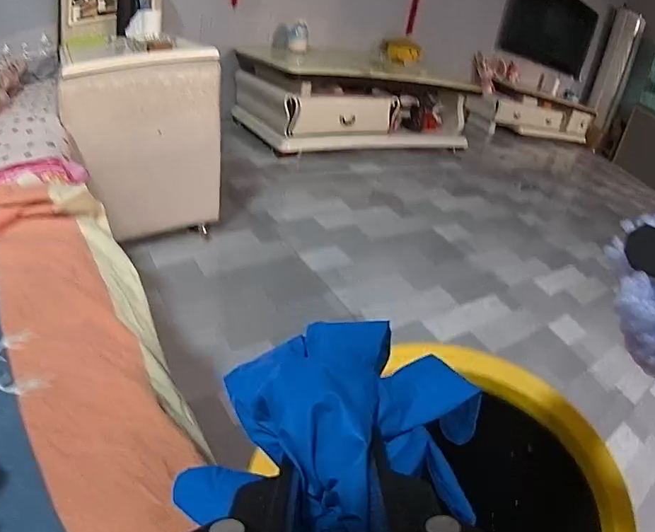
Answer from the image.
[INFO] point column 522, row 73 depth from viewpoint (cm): 348
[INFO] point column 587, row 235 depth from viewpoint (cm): 203
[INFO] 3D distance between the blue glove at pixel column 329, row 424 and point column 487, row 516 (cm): 32
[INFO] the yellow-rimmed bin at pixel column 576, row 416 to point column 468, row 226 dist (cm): 156
